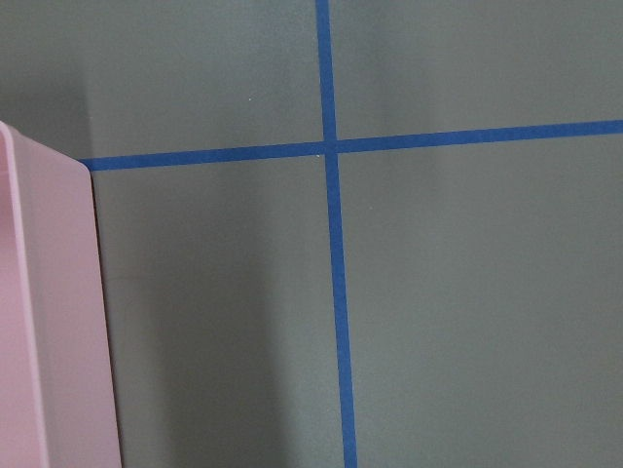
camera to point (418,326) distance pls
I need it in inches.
13.7in
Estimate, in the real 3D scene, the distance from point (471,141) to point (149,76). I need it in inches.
10.0in
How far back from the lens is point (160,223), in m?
0.352m
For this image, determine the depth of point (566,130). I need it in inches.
13.5in
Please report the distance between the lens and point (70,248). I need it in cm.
30.5cm
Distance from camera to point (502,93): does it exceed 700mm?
Nope
